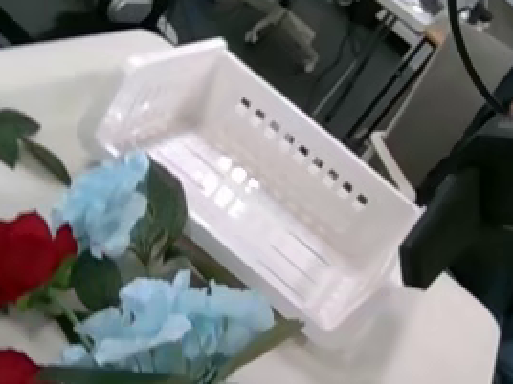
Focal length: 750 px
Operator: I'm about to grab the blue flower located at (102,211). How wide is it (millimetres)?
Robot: 65 mm.
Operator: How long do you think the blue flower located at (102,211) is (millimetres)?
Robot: 98 mm.
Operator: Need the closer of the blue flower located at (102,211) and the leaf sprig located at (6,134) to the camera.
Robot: The blue flower.
